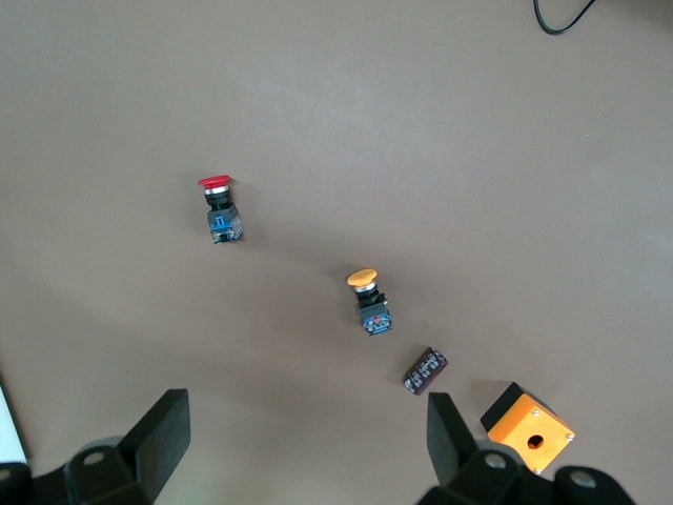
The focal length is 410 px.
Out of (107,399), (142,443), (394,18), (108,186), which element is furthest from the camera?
(107,399)

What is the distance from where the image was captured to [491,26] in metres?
0.48

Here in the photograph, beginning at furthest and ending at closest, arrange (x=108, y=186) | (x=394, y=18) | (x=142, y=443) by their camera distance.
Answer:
1. (x=108, y=186)
2. (x=394, y=18)
3. (x=142, y=443)

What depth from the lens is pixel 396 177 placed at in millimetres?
513

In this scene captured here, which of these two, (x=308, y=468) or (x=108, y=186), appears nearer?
(x=108, y=186)

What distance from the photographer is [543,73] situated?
490mm

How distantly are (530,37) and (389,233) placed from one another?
0.29 metres

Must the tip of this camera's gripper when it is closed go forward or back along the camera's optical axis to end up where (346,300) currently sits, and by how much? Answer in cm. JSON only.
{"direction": "forward", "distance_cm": 38.1}

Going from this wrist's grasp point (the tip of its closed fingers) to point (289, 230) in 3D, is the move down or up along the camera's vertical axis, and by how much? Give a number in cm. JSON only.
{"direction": "up", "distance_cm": 9.0}

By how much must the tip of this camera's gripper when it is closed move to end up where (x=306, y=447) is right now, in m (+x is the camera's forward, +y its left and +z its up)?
(0.426, 0.037, -0.222)

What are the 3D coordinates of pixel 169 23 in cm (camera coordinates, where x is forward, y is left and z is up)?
(47.3, 19.9, 27.0)

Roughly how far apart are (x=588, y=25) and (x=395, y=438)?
1.938ft

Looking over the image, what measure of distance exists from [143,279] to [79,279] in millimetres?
85

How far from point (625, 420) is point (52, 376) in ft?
2.69

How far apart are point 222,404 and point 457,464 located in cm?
52.3

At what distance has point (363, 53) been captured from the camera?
483 mm

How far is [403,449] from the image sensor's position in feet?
1.94

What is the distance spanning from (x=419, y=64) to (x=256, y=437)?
546 millimetres

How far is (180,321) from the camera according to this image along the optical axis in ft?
1.80

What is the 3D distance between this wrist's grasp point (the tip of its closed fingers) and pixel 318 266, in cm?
37.4

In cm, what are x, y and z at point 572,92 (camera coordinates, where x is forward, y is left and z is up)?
(49.5, -28.7, 19.9)

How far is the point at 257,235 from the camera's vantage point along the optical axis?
52.5cm

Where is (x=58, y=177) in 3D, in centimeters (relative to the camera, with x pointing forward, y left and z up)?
(50.6, 35.3, 9.7)

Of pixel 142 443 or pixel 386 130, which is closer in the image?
pixel 142 443

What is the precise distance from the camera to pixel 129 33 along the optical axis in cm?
47.4

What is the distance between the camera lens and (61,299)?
539 millimetres

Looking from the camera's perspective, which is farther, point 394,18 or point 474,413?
point 474,413
